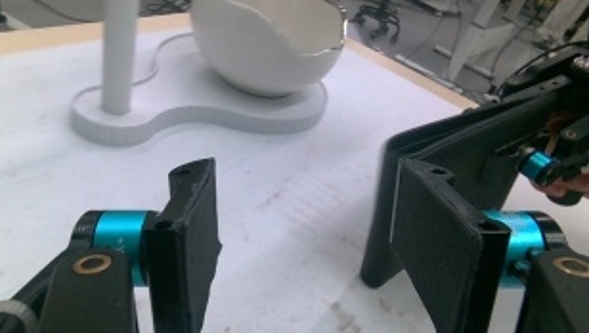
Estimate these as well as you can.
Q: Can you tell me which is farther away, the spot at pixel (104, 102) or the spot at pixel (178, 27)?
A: My answer is the spot at pixel (178, 27).
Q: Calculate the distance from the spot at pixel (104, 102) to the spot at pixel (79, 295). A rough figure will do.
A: I get 10 in.
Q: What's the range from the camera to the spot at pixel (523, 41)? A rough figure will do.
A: Roughly 146 in from the viewpoint.
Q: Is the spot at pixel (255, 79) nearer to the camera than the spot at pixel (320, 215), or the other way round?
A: Should be the spot at pixel (320, 215).
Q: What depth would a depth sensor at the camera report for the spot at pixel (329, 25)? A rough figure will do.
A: It's about 15 in away.
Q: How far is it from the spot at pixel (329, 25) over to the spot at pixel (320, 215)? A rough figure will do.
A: The distance is about 8 in.
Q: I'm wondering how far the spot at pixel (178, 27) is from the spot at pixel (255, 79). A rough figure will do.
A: About 8 in.
